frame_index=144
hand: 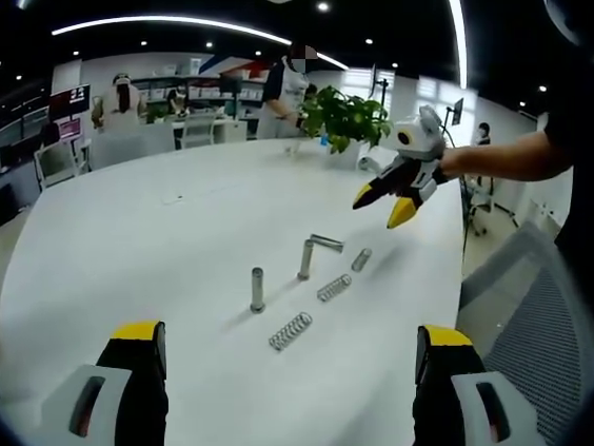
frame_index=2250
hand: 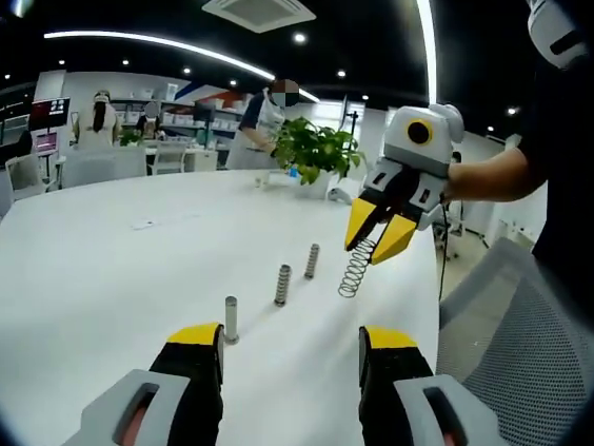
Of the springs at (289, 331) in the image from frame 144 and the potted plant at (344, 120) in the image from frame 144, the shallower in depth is the springs.
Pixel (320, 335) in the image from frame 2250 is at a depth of 0.24 m.
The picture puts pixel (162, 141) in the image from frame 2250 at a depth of 2.43 m.
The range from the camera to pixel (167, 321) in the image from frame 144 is 0.20 m.
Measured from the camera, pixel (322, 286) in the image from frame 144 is 0.28 m away.
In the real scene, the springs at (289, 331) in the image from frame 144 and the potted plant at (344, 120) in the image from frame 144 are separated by 0.79 m, point to point.
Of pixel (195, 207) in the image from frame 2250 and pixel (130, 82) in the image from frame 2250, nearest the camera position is pixel (195, 207) in the image from frame 2250.
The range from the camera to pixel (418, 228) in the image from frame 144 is 0.46 m.
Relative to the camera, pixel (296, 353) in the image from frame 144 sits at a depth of 0.19 m.
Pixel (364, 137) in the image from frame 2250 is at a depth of 4.83 m.
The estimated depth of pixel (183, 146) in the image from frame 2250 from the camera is 2.64 m.
